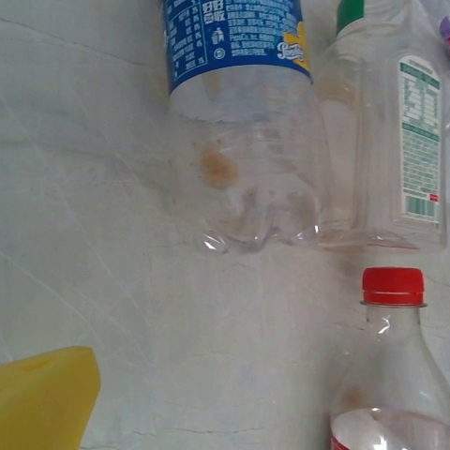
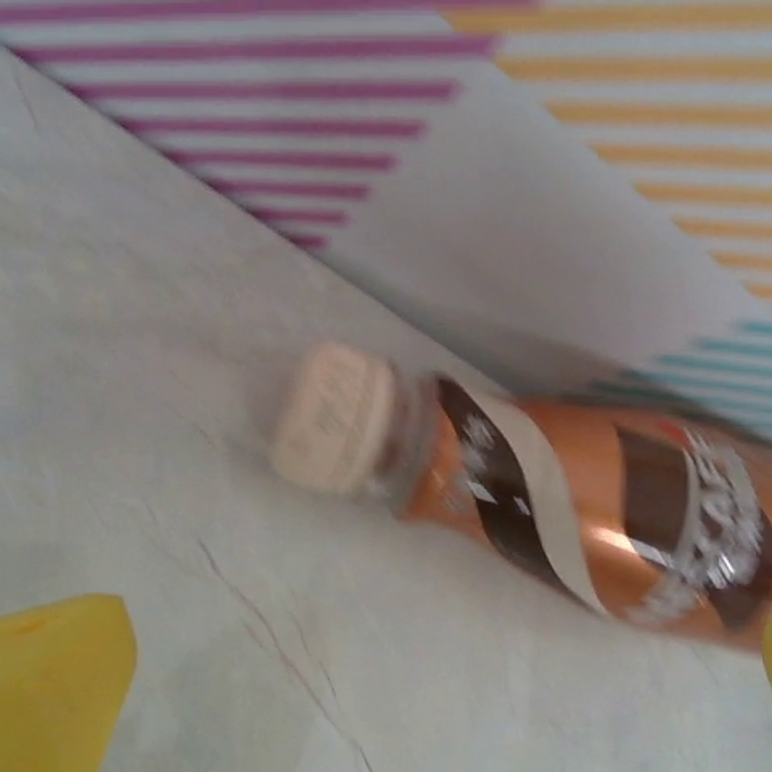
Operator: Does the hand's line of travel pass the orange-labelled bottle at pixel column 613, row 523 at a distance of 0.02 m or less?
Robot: No
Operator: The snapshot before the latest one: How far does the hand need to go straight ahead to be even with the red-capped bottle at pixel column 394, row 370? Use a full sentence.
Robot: For the fingertips to be even with the red-capped bottle at pixel column 394, row 370, the arm must advance 0.060 m.
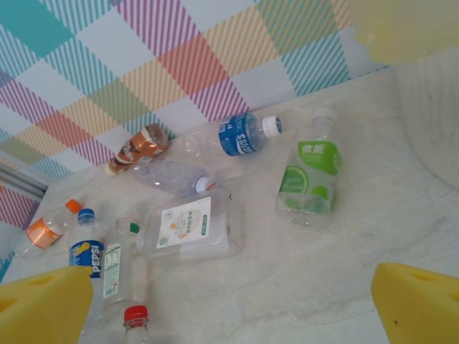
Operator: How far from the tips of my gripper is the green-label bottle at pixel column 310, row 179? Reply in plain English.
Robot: Straight-line range from the fingertips to the green-label bottle at pixel column 310, row 179: 0.245 m.
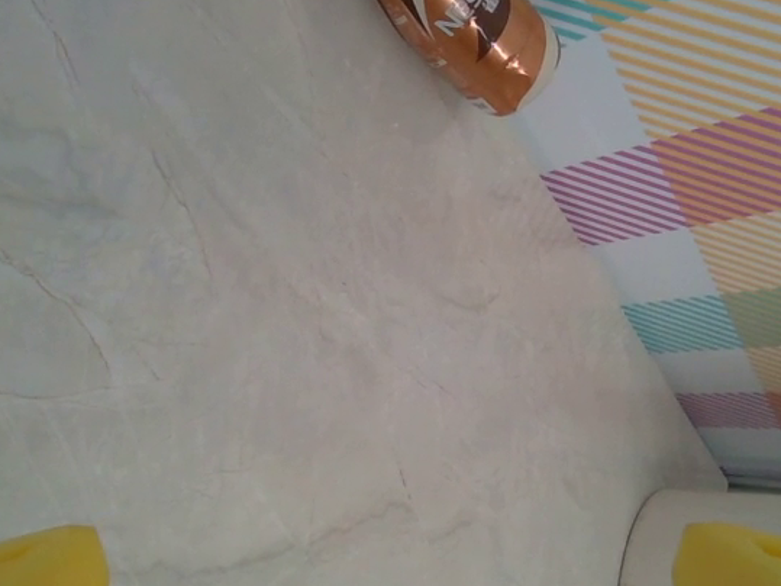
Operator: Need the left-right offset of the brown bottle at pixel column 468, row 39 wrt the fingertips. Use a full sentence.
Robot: The lateral move that lines the hand up with the brown bottle at pixel column 468, row 39 is 0.043 m right.
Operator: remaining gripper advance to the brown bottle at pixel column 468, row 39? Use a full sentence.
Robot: The forward offset of the brown bottle at pixel column 468, row 39 from the gripper's fingertips along the approach axis is 0.263 m.
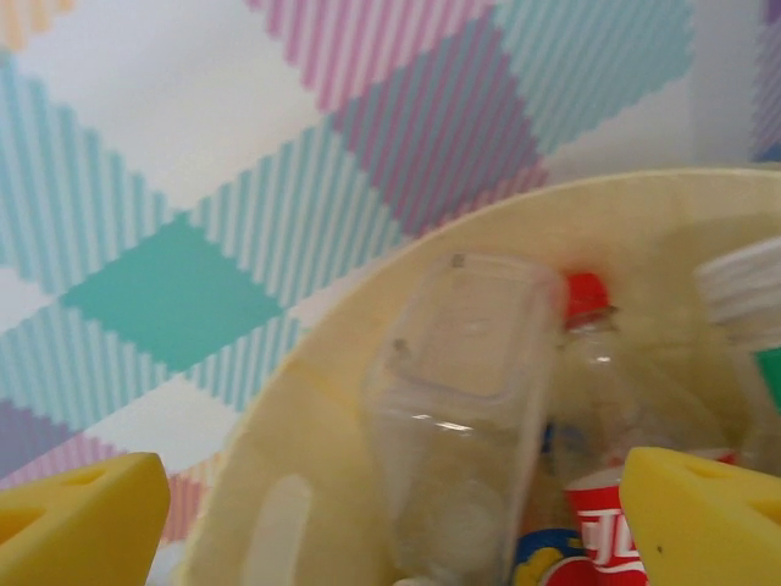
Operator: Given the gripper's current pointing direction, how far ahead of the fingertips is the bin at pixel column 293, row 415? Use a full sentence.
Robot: For the fingertips to be even with the bin at pixel column 293, row 415, the arm must advance 0.092 m.
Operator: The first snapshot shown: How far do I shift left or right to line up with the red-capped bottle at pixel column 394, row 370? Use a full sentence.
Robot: With respect to the gripper tips, the lateral displacement of the red-capped bottle at pixel column 394, row 370 is 0.055 m right.
